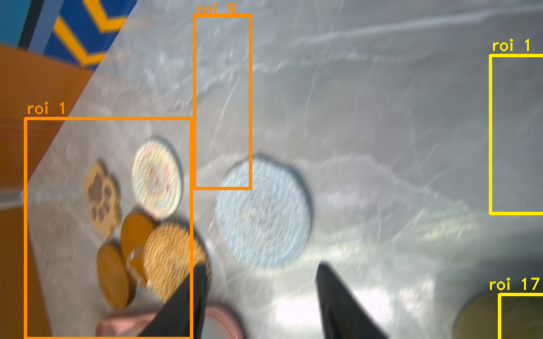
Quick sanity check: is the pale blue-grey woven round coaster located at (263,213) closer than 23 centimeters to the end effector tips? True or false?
True.
